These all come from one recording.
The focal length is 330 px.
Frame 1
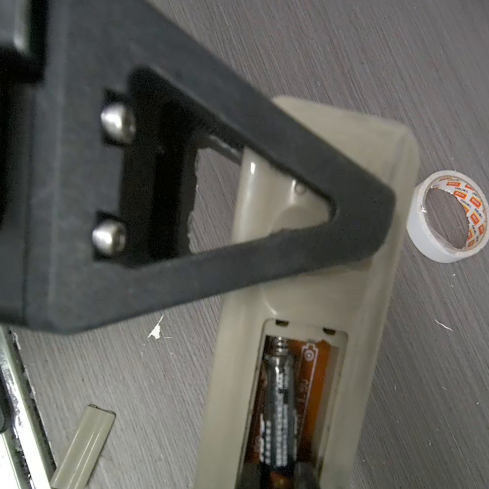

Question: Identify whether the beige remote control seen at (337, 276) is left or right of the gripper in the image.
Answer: right

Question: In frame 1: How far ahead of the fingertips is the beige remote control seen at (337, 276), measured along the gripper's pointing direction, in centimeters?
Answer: 2.0 centimeters

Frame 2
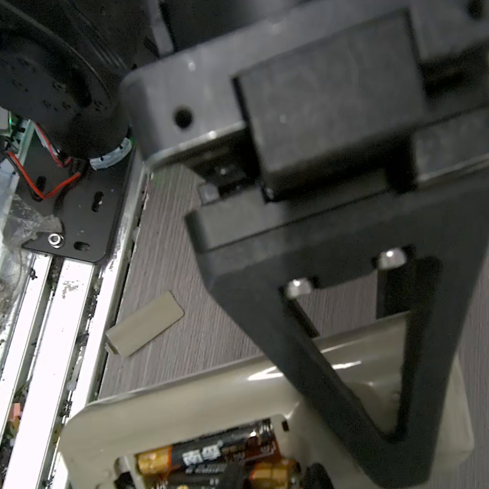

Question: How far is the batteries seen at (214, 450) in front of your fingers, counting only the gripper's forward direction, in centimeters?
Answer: 1.1 centimeters

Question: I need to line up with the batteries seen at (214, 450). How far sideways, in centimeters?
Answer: left by 1.8 centimeters

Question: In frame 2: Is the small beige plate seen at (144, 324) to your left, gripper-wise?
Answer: yes

